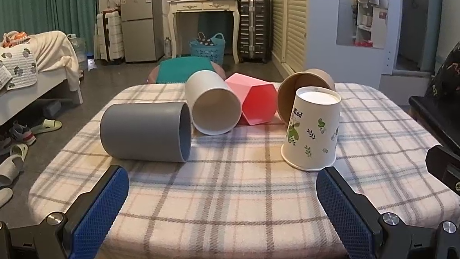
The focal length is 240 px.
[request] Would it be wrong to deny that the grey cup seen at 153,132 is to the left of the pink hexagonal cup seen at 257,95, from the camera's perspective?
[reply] yes
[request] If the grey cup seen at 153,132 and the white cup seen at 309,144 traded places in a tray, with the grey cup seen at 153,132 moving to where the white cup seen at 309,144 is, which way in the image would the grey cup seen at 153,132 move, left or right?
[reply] right
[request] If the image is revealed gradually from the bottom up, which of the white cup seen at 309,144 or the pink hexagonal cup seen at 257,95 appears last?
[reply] the pink hexagonal cup
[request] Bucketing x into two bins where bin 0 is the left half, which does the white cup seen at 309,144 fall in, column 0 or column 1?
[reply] column 1
